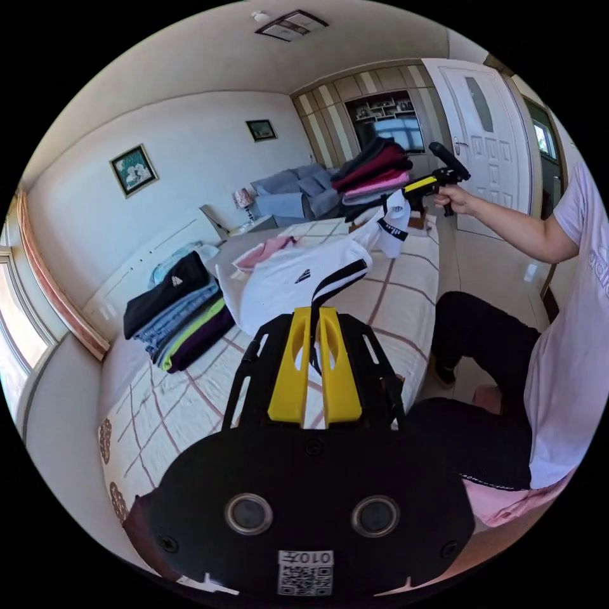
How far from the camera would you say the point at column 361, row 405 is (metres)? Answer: Roughly 0.064 metres from the viewpoint.
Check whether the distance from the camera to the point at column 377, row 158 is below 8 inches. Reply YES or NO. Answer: NO.
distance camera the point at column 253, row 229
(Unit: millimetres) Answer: Its depth is about 2247 millimetres.
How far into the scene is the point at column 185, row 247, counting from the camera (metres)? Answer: The depth is 1.823 metres.
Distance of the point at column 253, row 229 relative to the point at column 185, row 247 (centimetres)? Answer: Somewhere around 94.1 centimetres.
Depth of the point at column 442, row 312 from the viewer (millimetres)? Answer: 487 millimetres or so.
